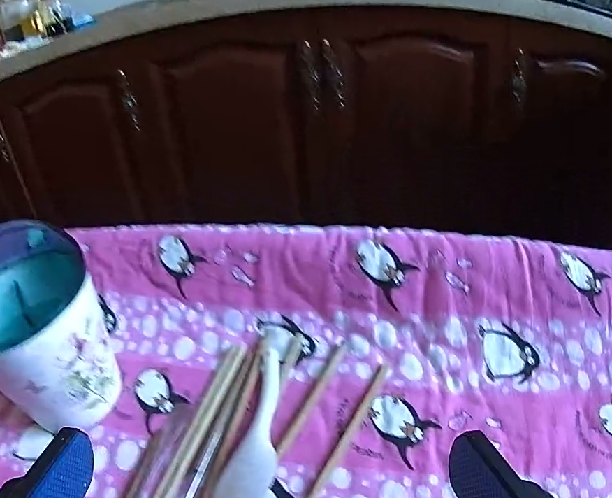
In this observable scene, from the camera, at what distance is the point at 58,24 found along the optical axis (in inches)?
36.38

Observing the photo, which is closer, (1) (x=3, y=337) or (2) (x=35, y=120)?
(1) (x=3, y=337)

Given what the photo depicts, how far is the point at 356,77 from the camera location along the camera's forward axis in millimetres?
839

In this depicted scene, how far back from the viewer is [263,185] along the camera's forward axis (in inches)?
39.16

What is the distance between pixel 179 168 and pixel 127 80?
24.6 cm

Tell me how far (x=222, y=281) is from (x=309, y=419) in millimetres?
155

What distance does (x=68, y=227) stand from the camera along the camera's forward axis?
3.482ft

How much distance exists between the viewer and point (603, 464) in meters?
0.229

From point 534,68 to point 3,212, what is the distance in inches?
55.33

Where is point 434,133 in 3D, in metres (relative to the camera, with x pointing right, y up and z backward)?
(0.284, 0.257, -0.899)

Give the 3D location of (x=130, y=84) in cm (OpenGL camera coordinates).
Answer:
(-37.0, 37.4, -84.5)

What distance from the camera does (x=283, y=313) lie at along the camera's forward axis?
373 mm

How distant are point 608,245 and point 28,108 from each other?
1.554 meters

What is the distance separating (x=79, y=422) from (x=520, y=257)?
1.309 ft

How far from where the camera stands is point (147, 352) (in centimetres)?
35.8

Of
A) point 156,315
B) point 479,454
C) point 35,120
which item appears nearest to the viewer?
point 479,454

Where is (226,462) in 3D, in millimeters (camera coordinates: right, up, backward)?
(-52, -144, -263)

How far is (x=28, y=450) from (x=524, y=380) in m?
0.408

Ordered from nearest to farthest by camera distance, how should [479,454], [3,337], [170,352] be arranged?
[479,454] → [3,337] → [170,352]

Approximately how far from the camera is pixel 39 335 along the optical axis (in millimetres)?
231

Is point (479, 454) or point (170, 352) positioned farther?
point (170, 352)

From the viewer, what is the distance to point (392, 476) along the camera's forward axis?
0.822 ft

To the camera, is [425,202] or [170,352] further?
[425,202]
